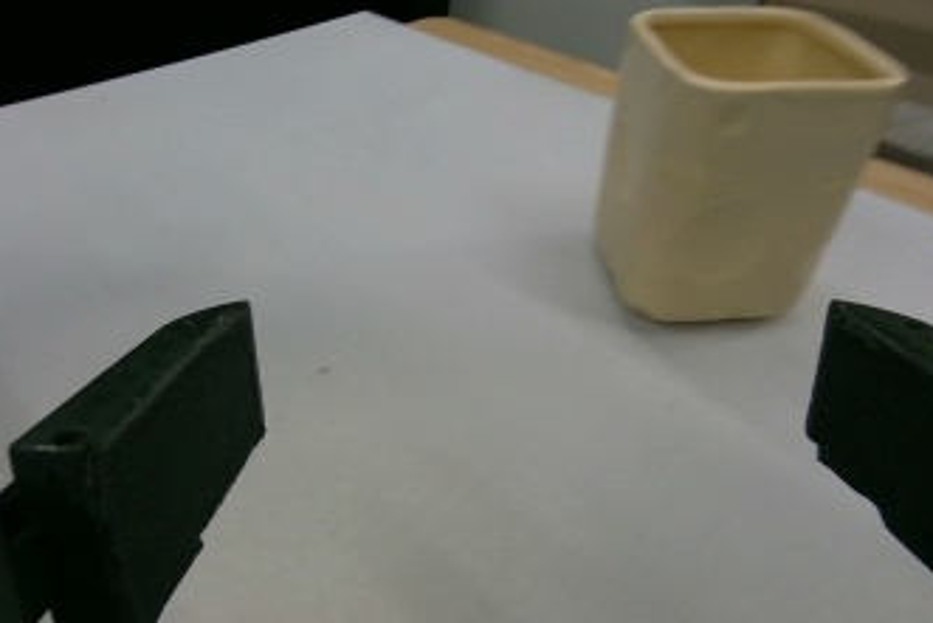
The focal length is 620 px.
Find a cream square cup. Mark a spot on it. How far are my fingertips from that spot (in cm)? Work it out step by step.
Where the fingertips would meet: pixel (529, 320), depth: about 11.2 cm
Cream square cup: pixel (742, 159), depth: about 20.5 cm
Ahead = object depth - fingertip depth = 20.5 - 11.2 = 9.3 cm
Right of the fingertips: about 7.9 cm
Down from the fingertips: about -4.8 cm
Distance = sqrt(ahead^2 + right^2 + down^2) = sqrt(9.3^2 + 7.9^2 + (-4.8)^2) = 13.1 cm
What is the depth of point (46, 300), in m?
0.27
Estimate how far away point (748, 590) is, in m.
0.18
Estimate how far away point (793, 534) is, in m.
0.19
